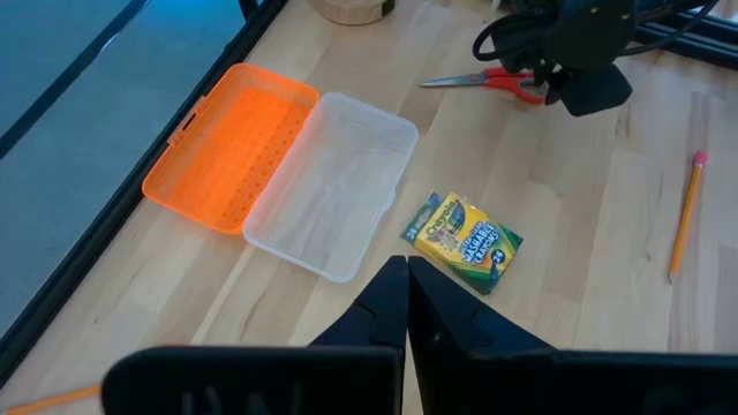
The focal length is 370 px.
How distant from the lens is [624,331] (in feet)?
1.328

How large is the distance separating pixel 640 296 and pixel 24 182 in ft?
6.219

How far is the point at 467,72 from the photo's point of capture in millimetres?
542

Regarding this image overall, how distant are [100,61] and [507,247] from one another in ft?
6.436

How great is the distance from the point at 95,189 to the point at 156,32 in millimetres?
822

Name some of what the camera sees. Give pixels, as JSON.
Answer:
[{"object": "clear box", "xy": [332, 186]}]

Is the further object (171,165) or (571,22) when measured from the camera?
(171,165)

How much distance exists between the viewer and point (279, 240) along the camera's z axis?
43.6 centimetres

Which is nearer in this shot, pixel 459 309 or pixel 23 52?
pixel 459 309

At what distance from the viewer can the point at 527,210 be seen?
1.503ft

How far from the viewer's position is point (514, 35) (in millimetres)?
379

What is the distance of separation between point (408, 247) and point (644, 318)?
27.2 cm

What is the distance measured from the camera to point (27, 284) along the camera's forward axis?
1.231 meters

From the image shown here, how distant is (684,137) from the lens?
0.507 metres

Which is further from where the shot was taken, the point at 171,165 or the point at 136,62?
the point at 136,62

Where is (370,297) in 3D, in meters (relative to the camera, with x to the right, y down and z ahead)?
(0.000, 0.018, 0.077)

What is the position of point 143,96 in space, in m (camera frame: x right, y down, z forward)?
(-0.970, -0.488, 1.570)

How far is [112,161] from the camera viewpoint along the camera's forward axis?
1438 millimetres
